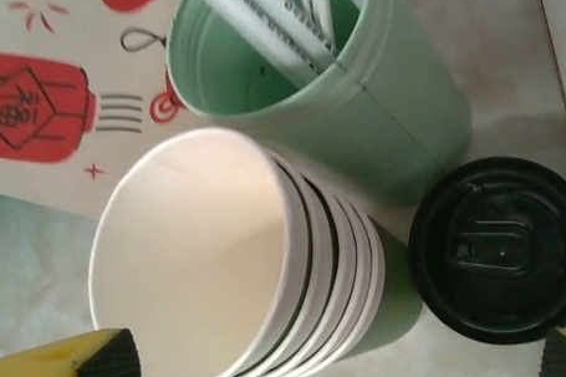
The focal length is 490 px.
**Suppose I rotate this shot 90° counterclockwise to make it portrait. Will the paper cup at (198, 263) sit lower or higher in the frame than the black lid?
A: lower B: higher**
A

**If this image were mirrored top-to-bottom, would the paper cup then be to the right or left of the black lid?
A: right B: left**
B

